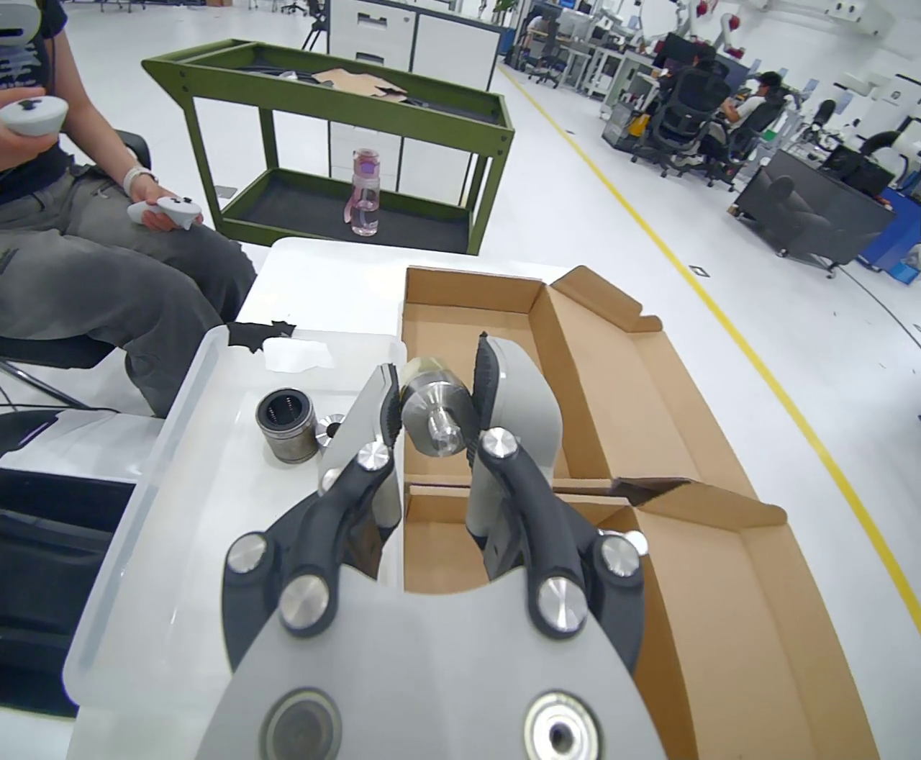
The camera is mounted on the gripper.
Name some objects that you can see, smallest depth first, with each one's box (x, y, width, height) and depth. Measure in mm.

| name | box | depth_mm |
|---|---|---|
| translucent plastic bin | [63, 327, 343, 385] | 258 |
| brown cardboard box | [402, 267, 476, 493] | 280 |
| pink water bottle | [344, 148, 36, 89] | 954 |
| green utility cart | [142, 40, 372, 215] | 1014 |
| white cabinet | [327, 0, 175, 204] | 1354 |
| black office chair | [630, 68, 101, 109] | 3010 |
| black office chair | [679, 96, 106, 95] | 3363 |
| black office chair | [527, 42, 38, 47] | 4753 |

